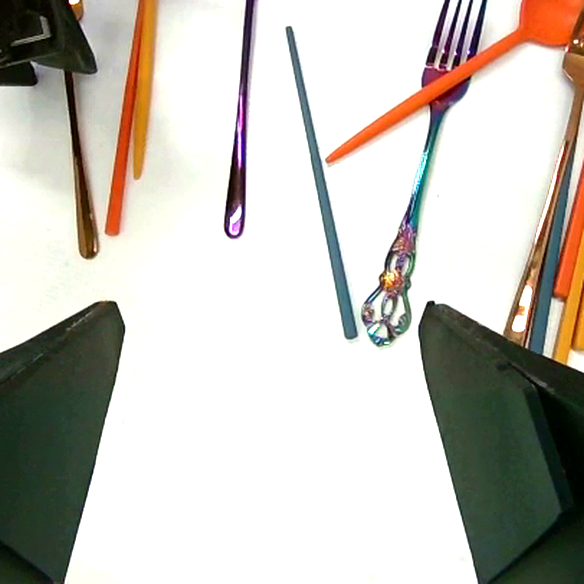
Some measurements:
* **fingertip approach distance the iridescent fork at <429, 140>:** 16.0 cm.
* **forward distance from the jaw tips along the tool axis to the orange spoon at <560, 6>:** 21.6 cm.
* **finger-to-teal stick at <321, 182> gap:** 17.6 cm.
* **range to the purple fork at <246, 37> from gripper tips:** 23.6 cm.
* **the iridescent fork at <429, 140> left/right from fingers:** Right by 8.7 cm.
